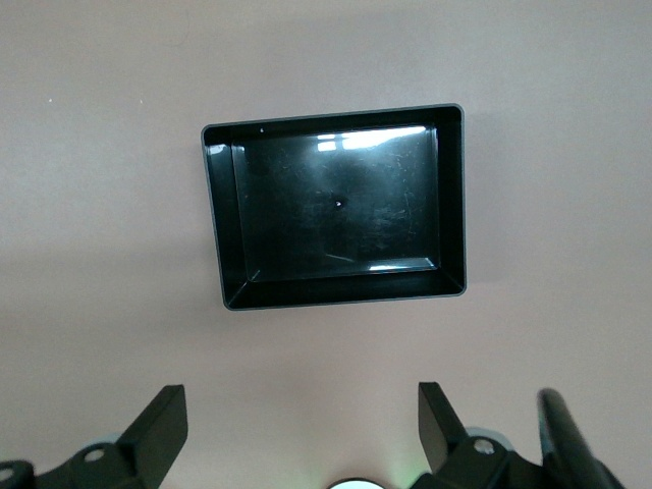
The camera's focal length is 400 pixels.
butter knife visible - No.
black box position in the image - (220,214)
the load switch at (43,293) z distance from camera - Not found.
